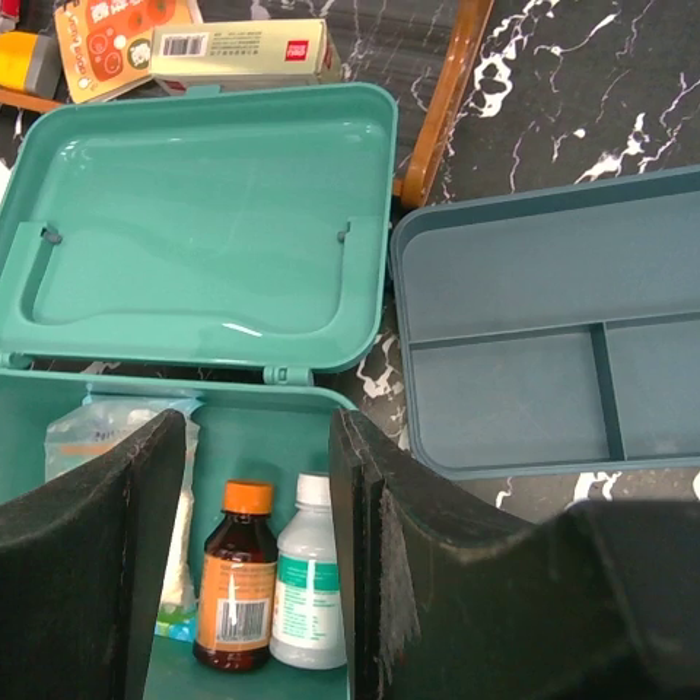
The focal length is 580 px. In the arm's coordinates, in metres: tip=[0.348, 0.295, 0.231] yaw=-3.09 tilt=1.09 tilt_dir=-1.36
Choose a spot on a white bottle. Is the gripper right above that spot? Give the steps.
White bottle: pixel (306, 640)
Spot straight below the gripper: (364, 445)
Offset right in the picture ~ -0.027 m
Offset up in the picture ~ -0.103 m
Picture right, in the arm's axes = (cos(yaw), sin(yaw)) = (cos(-3.09), sin(-3.09)) = (-0.999, -0.052)
Picture up, in the arm's axes = (-sin(yaw), cos(yaw)) = (0.052, -0.999)
Move = offset right * picture right + offset up * picture up = -0.027 * (-0.999, -0.052) + (-0.103) * (0.052, -0.999) = (0.022, 0.104) m
Goal = tip + move = (0.348, 0.295) + (0.022, 0.104) = (0.370, 0.399) m
Distance to move = sqrt(0.022**2 + 0.104**2) = 0.106 m
Lined up (within 0.02 m)? 0.106 >= 0.02, so no
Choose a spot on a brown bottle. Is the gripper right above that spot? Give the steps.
Brown bottle: pixel (238, 575)
Spot straight below the gripper: (364, 445)
Offset right in the picture ~ -0.065 m
Offset up in the picture ~ -0.071 m
Picture right, in the arm's axes = (cos(yaw), sin(yaw)) = (cos(-3.09), sin(-3.09)) = (-0.999, -0.052)
Picture up, in the arm's axes = (-sin(yaw), cos(yaw)) = (0.052, -0.999)
Move = offset right * picture right + offset up * picture up = -0.065 * (-0.999, -0.052) + (-0.071) * (0.052, -0.999) = (0.061, 0.074) m
Goal = tip + move = (0.348, 0.295) + (0.061, 0.074) = (0.409, 0.369) m
Distance to move = sqrt(0.061**2 + 0.074**2) = 0.096 m
Lined up (within 0.02 m)? 0.096 >= 0.02, so no
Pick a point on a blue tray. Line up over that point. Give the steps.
Blue tray: pixel (575, 320)
Spot straight below the gripper: (364, 445)
Offset right in the picture ~ 0.124 m
Offset up in the picture ~ 0.070 m
Picture right, in the arm's axes = (cos(yaw), sin(yaw)) = (cos(-3.09), sin(-3.09)) = (-0.999, -0.052)
Picture up, in the arm's axes = (-sin(yaw), cos(yaw)) = (0.052, -0.999)
Move = offset right * picture right + offset up * picture up = 0.124 * (-0.999, -0.052) + 0.070 * (0.052, -0.999) = (-0.120, -0.076) m
Goal = tip + move = (0.348, 0.295) + (-0.120, -0.076) = (0.228, 0.219) m
Distance to move = sqrt((-0.120)**2 + (-0.076)**2) = 0.142 m
Lined up before moving (within 0.02 m)? 0.142 >= 0.02, so no
